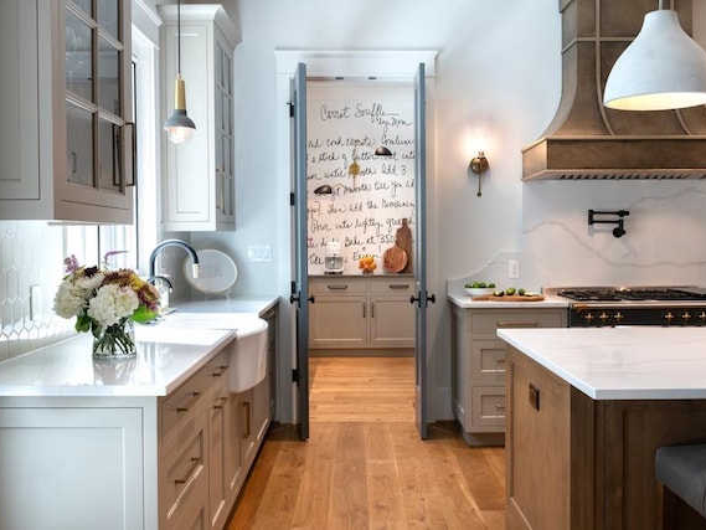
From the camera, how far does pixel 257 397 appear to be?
11.3ft

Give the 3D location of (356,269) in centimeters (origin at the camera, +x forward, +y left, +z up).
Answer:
(684, -4, -5)

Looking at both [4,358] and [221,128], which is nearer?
[4,358]

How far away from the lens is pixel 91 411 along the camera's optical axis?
168 cm

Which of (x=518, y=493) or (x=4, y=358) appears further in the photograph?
(x=518, y=493)

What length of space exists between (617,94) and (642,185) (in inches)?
96.3

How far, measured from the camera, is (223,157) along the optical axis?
3.95 meters

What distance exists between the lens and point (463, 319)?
392 cm

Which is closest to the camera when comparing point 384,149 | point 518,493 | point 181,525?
point 181,525

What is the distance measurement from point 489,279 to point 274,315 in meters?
1.40

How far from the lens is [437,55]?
4.26 meters

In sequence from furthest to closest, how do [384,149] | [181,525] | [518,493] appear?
1. [384,149]
2. [518,493]
3. [181,525]

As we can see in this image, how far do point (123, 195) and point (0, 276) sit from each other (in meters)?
0.44

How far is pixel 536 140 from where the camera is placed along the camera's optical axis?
4.09 metres

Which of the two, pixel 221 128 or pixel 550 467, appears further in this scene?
pixel 221 128

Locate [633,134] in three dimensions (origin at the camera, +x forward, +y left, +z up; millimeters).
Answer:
(3854, -1632, 758)

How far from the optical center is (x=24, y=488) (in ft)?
5.56

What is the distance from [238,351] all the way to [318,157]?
14.3 feet

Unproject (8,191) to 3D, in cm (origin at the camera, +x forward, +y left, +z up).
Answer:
(167, 87, 18)

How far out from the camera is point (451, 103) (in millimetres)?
4273

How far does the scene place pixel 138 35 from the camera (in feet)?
10.9

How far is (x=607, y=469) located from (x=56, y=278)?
1895 millimetres

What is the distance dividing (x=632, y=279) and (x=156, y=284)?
3.00m
